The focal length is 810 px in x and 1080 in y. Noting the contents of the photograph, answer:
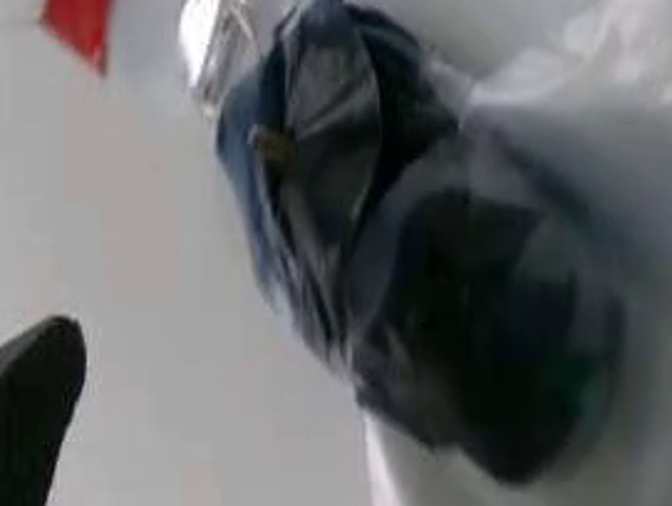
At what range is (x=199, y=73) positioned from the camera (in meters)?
0.210

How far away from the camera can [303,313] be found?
185 millimetres

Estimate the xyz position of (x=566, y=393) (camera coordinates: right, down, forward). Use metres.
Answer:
(0.046, 0.021, 0.160)

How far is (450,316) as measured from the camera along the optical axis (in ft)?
0.532

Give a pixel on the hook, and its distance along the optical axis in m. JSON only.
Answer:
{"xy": [212, 31], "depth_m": 0.206}

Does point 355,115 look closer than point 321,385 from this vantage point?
Yes

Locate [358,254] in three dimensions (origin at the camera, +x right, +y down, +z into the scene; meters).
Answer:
(0.005, 0.000, 0.169)

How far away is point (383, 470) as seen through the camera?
19.3cm

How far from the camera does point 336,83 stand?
0.171m

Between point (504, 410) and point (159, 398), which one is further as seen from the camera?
point (159, 398)

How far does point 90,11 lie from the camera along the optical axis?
22.7cm

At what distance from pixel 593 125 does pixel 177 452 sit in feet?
0.491

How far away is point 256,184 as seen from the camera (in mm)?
183

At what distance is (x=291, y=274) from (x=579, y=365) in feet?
0.211

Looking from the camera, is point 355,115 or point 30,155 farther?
point 30,155

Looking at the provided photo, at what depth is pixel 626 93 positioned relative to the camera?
148 millimetres

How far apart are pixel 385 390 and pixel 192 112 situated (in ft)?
0.265

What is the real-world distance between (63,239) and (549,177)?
158 millimetres
